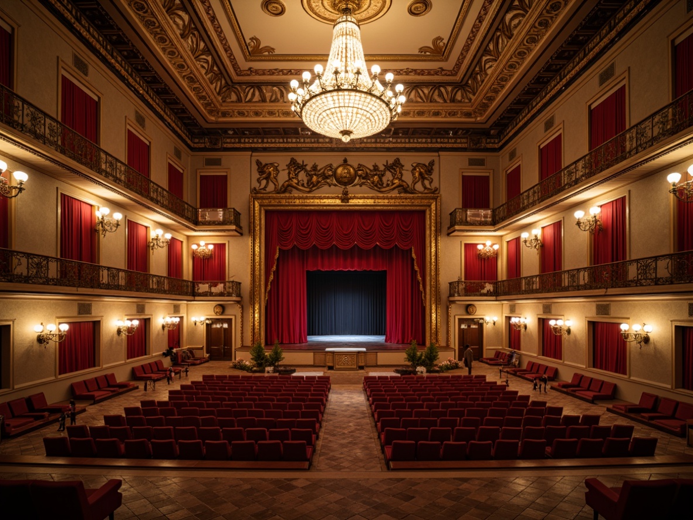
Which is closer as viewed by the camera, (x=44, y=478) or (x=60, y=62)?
(x=44, y=478)

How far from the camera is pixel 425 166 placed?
21799 mm

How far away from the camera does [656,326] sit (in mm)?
11451

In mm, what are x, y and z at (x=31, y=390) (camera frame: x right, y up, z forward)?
(-7768, -3217, 11143)

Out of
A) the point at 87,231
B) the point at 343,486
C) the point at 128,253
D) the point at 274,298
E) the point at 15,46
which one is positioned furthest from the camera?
the point at 274,298

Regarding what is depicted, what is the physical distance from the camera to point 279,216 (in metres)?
22.0

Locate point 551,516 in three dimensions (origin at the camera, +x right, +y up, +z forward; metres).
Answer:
(2.43, -3.04, 5.37)

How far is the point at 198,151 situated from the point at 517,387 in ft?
57.3

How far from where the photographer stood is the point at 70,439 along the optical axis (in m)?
7.17

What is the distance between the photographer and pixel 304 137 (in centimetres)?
2147

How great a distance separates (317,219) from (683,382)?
50.6 ft

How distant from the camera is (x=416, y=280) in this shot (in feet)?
76.8

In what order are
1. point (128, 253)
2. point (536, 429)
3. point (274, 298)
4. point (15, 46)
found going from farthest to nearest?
point (274, 298) > point (128, 253) > point (15, 46) > point (536, 429)

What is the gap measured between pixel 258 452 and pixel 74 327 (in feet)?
29.8

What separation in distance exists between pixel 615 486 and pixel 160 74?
56.7ft

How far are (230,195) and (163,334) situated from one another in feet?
23.5

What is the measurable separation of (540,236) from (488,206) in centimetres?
433

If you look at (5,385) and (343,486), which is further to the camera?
(5,385)

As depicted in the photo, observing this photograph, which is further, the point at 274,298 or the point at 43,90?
the point at 274,298

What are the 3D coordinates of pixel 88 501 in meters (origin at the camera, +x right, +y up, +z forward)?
(-2.69, -2.52, 4.71)

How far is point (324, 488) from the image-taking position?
611 cm

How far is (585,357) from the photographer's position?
14545mm

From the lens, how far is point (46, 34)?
11.5 m
